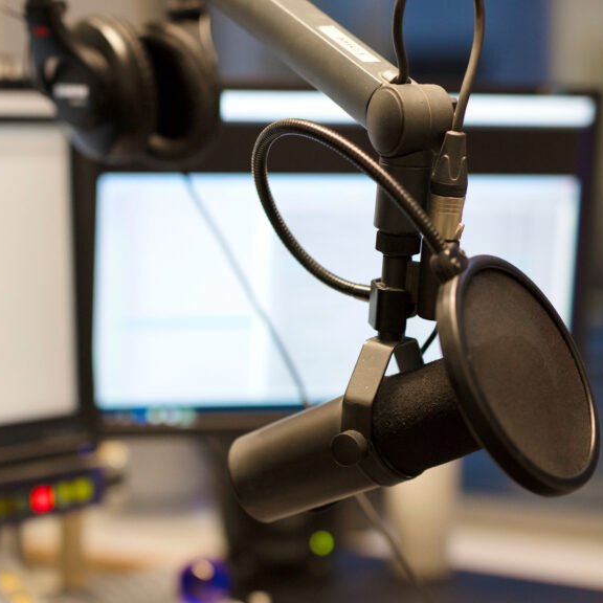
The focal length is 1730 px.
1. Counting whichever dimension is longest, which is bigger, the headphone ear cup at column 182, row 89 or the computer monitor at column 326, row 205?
computer monitor
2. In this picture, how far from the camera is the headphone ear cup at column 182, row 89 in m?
1.34
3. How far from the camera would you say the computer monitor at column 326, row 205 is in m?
1.57
